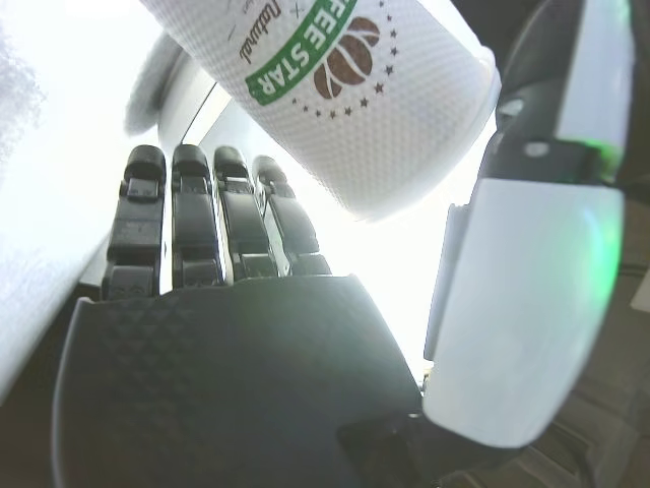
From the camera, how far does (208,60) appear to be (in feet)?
0.353

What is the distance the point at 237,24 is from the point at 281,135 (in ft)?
0.125

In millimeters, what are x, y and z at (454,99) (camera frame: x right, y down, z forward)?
(42, -53, 104)

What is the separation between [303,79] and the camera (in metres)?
0.102

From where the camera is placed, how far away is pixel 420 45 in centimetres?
10.1

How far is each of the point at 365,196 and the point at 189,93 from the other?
0.150 meters

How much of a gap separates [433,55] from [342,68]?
30 mm

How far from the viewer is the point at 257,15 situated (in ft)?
0.302

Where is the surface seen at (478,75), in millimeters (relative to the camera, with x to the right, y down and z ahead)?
(50, -61, 104)

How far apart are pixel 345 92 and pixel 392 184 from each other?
1.37 inches

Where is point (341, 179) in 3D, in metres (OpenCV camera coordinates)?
(0.006, -0.032, 0.124)

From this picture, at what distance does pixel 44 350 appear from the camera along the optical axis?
0.417 metres

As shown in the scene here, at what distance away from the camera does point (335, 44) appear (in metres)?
0.097

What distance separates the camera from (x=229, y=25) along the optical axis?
0.094 m

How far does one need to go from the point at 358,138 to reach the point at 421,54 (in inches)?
1.28

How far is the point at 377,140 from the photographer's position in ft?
0.361

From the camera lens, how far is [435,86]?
103 mm
